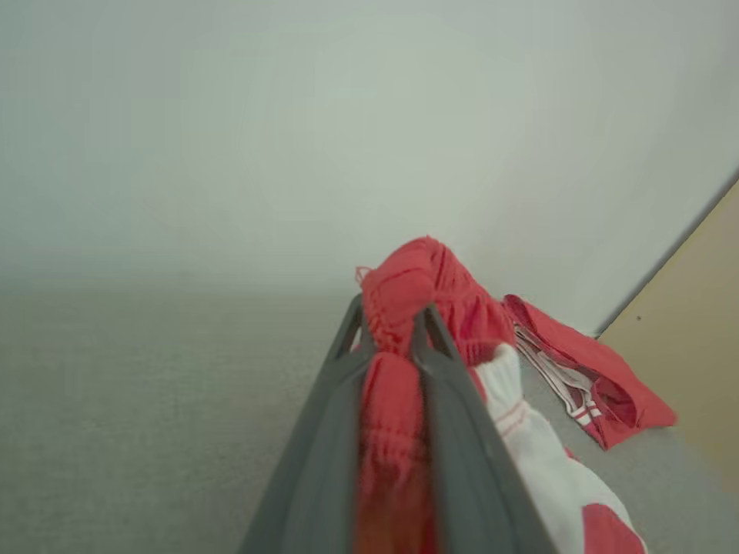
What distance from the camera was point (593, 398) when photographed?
0.38 m

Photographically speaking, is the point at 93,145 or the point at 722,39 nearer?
the point at 93,145

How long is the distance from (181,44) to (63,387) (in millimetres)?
330

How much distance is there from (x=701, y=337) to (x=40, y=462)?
1355 mm

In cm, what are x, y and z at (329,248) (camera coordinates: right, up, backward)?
(-6.1, 4.3, -56.8)

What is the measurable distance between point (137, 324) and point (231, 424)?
96 millimetres

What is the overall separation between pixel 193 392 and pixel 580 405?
372 mm

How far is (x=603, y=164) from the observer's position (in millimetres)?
711

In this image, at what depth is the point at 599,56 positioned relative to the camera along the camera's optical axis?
56.0 cm

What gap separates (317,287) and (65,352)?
0.22 m

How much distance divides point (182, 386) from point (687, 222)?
1294mm

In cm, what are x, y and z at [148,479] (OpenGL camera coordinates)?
(-10.2, -9.4, -16.6)

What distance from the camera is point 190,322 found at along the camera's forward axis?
26.0 cm

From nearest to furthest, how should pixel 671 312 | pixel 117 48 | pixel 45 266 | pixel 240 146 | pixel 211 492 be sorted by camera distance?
pixel 211 492, pixel 45 266, pixel 117 48, pixel 240 146, pixel 671 312

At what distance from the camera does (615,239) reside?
2.958 feet

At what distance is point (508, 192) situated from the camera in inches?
25.71

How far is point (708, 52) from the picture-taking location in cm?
62.8

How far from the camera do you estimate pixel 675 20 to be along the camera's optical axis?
1.856ft

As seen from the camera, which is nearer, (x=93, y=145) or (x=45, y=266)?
(x=45, y=266)

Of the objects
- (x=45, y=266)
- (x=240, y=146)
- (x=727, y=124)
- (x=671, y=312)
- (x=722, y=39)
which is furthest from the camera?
(x=671, y=312)

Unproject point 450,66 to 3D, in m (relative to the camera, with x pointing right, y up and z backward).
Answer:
(0.104, 0.270, -0.479)

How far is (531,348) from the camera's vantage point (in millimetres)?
440
